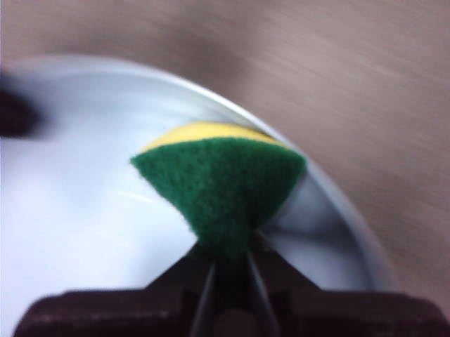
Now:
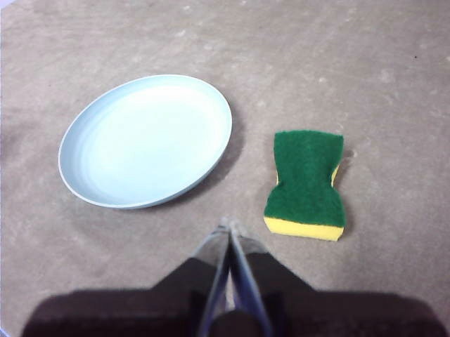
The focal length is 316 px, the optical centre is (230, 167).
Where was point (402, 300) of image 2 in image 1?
on the gripper
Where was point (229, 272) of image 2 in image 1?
on the gripper
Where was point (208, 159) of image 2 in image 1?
hidden
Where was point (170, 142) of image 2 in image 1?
hidden
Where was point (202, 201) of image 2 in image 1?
hidden
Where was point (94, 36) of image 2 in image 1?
out of view
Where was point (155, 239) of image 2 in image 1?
hidden
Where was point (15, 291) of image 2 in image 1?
out of view
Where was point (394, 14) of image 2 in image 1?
out of view
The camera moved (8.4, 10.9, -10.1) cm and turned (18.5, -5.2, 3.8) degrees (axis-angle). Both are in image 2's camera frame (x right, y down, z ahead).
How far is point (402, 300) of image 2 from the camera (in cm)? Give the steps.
Match in image 1: it moves with the camera, so can't triangulate
Estimated depth ≈ 5.7 cm
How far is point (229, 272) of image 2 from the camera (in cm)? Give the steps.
Match in image 1: it moves with the camera, so can't triangulate
Estimated depth ≈ 12.5 cm
